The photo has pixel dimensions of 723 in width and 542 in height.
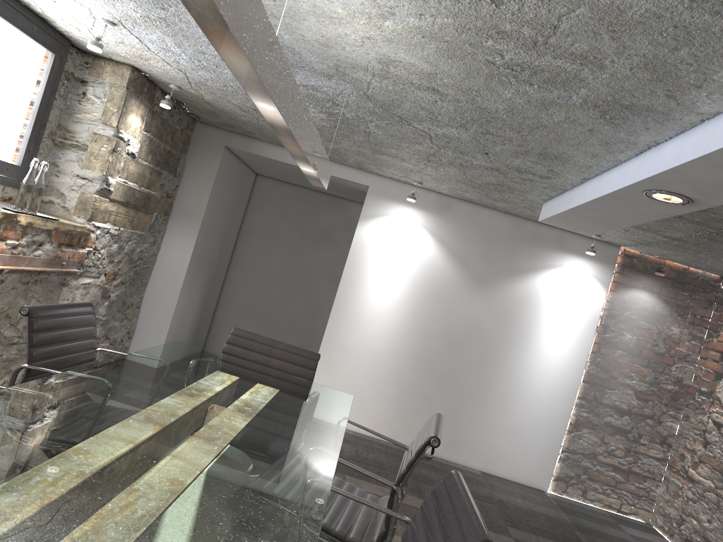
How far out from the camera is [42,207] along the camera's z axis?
13.3 feet

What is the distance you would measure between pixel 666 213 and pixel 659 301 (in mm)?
1327

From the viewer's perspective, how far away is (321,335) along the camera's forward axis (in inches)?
264

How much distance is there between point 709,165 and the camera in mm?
2242

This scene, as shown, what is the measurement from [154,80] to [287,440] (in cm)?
321

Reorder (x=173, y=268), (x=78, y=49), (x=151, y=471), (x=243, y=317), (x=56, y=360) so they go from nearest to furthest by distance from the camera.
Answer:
(x=151, y=471) → (x=56, y=360) → (x=78, y=49) → (x=173, y=268) → (x=243, y=317)

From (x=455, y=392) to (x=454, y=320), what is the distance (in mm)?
613

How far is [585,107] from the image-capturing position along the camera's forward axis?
95.5 inches

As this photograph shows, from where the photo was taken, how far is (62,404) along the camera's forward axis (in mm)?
1676

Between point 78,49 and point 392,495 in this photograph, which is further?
point 78,49

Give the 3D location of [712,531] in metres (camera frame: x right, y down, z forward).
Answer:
(1.65, 1.23, 2.95)

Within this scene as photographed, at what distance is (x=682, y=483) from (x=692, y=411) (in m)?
0.39

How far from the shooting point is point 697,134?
2.25m

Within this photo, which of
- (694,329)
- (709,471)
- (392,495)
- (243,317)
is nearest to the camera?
(392,495)

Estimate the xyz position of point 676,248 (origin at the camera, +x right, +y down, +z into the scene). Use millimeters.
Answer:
(2123, -150, 4216)

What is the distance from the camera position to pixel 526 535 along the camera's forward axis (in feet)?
13.1

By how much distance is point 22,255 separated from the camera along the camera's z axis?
3399 millimetres

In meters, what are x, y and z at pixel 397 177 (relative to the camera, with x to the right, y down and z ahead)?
(0.30, -0.78, 5.19)

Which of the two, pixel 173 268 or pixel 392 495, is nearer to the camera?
pixel 392 495

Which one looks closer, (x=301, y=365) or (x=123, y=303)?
(x=301, y=365)

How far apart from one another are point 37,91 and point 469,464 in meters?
4.22

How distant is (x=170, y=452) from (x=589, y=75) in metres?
1.77

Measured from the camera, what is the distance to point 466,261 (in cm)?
530
